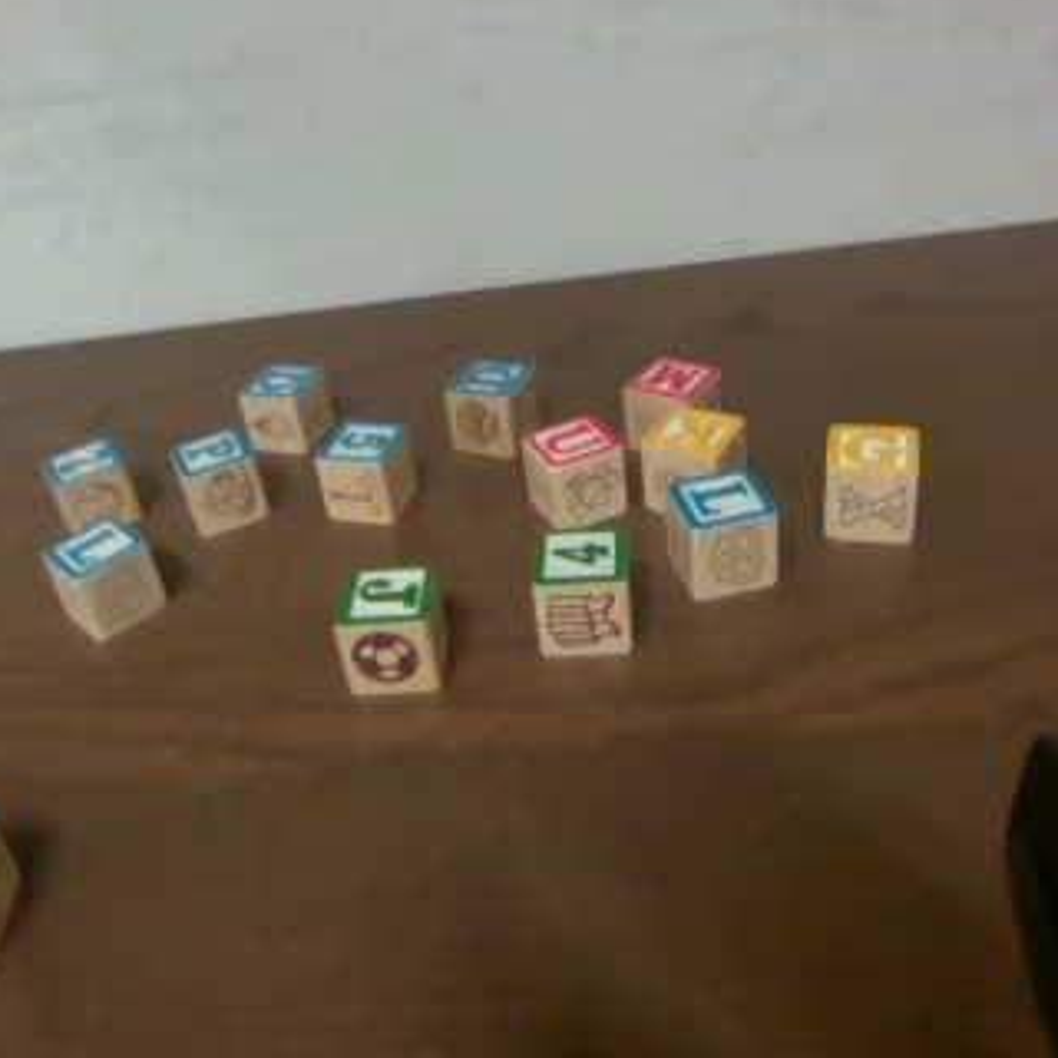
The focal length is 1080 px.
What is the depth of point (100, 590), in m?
0.384
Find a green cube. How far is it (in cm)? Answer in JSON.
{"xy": [385, 626], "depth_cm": 33.5}
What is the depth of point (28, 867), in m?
0.311
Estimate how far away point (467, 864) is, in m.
0.289
